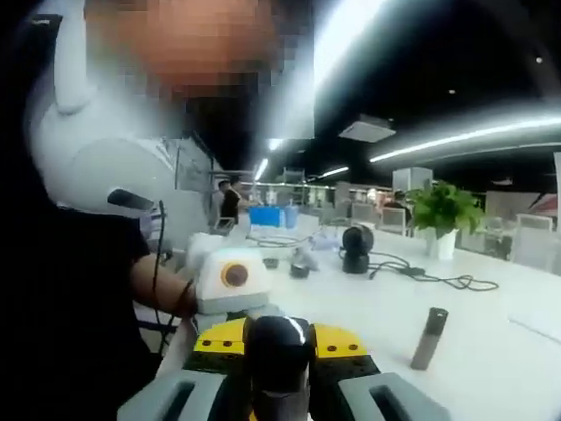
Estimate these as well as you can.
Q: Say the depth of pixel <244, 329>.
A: Close to 8.9 centimetres.
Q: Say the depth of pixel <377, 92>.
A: Close to 256.1 centimetres.
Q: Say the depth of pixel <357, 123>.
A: Close to 332.5 centimetres.
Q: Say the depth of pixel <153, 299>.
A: Close to 29.5 centimetres.
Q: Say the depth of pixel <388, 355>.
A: Close to 20.4 centimetres.
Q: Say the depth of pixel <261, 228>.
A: Close to 139.8 centimetres.
